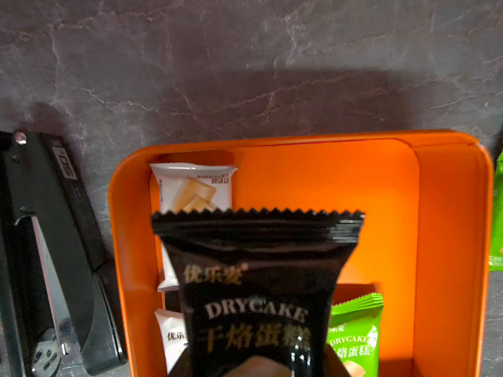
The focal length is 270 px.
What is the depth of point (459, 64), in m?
0.178
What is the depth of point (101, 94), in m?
0.170
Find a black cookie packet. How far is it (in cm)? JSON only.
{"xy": [230, 271], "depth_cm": 6.9}
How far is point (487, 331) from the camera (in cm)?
20.9
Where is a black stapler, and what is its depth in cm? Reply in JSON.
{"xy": [55, 280], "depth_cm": 16.2}
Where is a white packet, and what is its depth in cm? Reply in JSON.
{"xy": [195, 187], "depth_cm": 16.3}
